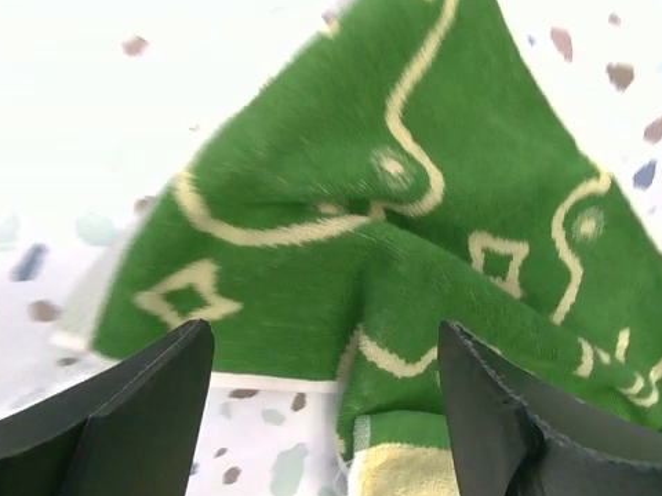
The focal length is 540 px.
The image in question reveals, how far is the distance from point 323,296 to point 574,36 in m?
0.184

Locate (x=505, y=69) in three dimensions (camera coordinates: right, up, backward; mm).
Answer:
(81, 83, -246)

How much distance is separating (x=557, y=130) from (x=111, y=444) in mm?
248

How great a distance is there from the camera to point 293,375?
9.48 inches

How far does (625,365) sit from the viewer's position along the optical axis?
10.77 inches

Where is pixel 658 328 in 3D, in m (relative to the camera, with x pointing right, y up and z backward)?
(0.183, -0.045, -0.292)

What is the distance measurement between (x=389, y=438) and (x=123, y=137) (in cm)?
16.7

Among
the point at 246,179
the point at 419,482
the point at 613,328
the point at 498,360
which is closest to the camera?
the point at 498,360

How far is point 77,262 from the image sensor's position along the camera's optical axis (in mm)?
215

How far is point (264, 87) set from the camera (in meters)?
0.208

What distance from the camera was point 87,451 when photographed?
3.05 inches

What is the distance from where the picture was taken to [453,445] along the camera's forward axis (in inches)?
4.94

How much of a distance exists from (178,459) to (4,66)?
16.5cm

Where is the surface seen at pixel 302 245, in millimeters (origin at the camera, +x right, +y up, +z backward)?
(-11, 1, -222)

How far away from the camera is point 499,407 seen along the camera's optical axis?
0.087 metres

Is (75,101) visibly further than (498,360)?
Yes

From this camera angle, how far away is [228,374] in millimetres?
235

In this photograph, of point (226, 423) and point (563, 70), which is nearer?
point (226, 423)

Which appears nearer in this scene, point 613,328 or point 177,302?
point 177,302

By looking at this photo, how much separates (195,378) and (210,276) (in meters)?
0.092

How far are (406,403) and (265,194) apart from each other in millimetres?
111

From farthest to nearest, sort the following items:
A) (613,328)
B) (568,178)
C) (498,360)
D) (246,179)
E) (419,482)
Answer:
1. (613,328)
2. (568,178)
3. (419,482)
4. (246,179)
5. (498,360)

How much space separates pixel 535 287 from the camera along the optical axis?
0.894 ft
